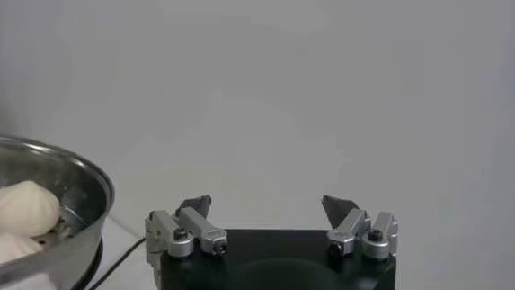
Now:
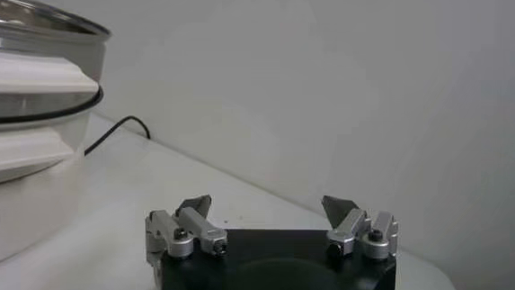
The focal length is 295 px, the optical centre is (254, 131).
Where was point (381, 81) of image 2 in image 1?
[426, 234]
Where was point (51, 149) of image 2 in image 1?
out of view
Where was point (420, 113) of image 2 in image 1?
[481, 282]
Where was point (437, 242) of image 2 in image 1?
out of view
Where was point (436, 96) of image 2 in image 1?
[502, 264]
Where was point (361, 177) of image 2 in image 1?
out of view
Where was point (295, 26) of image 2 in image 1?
[323, 160]
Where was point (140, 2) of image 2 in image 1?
[170, 119]
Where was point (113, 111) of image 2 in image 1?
[135, 221]
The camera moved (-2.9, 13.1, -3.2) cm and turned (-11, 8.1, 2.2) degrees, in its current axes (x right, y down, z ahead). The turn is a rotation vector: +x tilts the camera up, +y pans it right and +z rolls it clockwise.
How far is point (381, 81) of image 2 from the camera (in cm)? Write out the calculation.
In image 1: (426, 234)
Lens distortion: small
With the camera's turn undone = (426, 234) rotated by (11, -8.1, -2.2) degrees = (370, 164)
Shift in y = 164 - 81 = 83 px
Pixels from centre = 164 - 131 = 33 px
Depth = (focal length × move down - pixels from centre × move ahead) / shift = (295 × 13.1 - 33 × (-3.2)) / 83 = (3864.5 - (-105.6)) / 83 = 3970.1 / 83 = 47.8 cm
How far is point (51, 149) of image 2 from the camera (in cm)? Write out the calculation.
In image 1: out of view, so can't triangulate
Estimated depth ≈ 23.6 cm
